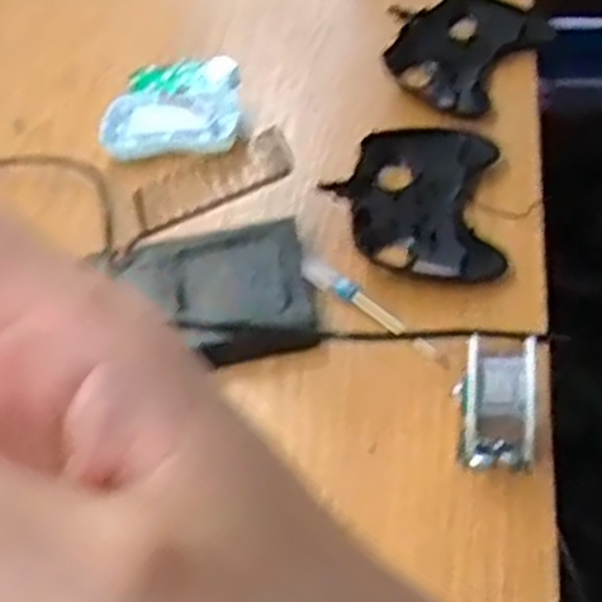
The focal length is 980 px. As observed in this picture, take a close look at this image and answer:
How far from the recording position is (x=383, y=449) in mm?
478

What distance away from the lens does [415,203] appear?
0.60 meters

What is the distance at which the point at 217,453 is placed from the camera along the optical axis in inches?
6.05

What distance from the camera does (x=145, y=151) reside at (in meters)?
0.65

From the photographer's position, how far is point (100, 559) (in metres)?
0.14

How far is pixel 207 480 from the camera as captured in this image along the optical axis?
0.15 m

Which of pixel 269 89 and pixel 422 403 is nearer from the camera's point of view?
pixel 422 403

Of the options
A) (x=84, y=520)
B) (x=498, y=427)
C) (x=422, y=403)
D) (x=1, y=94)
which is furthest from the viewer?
(x=1, y=94)

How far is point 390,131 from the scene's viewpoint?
0.61 metres

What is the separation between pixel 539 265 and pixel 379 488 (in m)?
0.16

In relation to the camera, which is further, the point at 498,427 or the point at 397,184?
the point at 397,184

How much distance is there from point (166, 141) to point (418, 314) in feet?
0.71

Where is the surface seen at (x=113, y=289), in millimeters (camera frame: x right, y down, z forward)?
(-29, -2, 157)

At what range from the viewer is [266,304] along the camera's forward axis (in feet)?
1.75

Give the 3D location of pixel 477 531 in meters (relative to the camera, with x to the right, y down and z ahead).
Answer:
(0.081, 0.104, 0.447)

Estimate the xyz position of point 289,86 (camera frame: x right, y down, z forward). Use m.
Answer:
(-0.008, -0.150, 0.679)

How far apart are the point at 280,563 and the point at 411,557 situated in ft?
0.99

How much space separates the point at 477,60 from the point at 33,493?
597mm

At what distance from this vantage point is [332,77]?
670 mm

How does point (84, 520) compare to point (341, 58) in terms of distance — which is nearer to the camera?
point (84, 520)

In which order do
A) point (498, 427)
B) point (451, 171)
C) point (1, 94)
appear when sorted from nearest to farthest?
point (498, 427)
point (451, 171)
point (1, 94)

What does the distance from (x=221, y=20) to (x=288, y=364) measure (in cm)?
34.8

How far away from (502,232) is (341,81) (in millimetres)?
174
